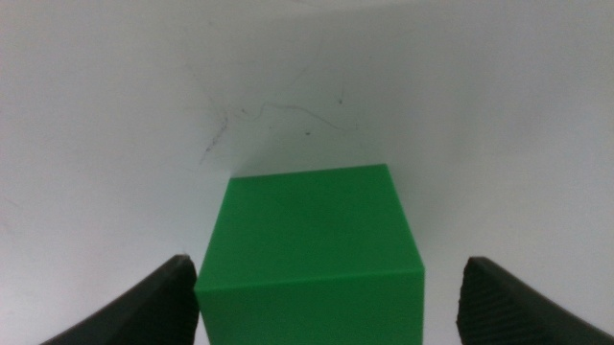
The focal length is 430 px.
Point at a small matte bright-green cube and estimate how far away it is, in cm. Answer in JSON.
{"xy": [312, 274], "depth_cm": 8.9}
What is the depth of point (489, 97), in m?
0.12
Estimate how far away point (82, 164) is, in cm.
12.9
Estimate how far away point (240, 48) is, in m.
0.11
